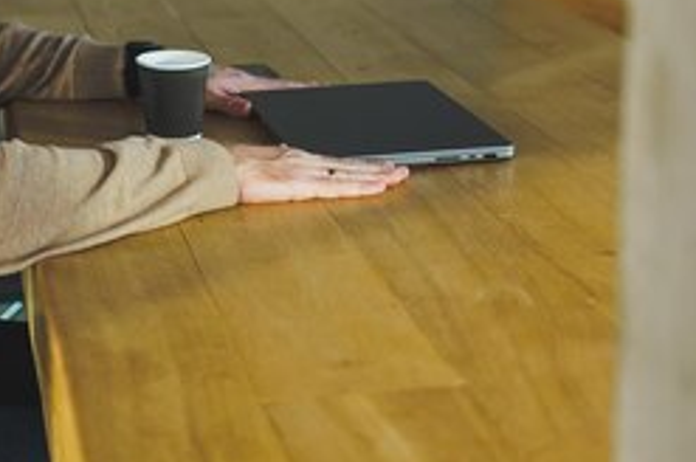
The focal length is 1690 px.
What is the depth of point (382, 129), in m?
2.05
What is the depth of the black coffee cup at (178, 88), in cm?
198.7
